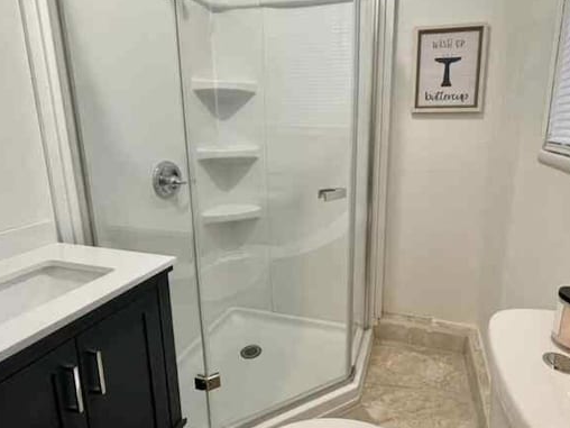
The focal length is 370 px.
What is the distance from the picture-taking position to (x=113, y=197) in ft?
4.79

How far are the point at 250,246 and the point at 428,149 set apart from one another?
1.11 meters

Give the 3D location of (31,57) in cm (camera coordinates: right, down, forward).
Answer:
(-77, -47, 117)

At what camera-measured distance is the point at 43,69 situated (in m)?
1.19

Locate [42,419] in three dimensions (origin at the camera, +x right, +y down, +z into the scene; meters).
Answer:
(-0.48, 0.40, 0.76)

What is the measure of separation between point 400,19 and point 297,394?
1.83m

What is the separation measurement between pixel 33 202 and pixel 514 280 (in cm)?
167

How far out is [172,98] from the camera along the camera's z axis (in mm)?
1634

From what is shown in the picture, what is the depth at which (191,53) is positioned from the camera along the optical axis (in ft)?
5.80

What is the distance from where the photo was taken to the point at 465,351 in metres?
1.98

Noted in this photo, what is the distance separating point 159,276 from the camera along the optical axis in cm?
106

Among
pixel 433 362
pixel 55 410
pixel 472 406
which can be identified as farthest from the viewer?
pixel 433 362

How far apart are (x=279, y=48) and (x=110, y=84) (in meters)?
0.86

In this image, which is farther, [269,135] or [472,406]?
[269,135]

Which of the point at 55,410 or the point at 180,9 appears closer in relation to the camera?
the point at 55,410

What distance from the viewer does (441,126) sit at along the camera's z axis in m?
1.83

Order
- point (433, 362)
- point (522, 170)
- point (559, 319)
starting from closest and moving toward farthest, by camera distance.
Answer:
point (559, 319) → point (522, 170) → point (433, 362)

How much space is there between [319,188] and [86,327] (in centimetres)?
131

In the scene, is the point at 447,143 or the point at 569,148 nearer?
the point at 569,148

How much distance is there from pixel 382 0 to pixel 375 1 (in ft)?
0.11

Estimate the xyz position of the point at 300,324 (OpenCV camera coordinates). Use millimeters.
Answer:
(91, 630, 2118)

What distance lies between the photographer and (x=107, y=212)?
4.67 feet

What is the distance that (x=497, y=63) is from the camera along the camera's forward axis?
1.69 m
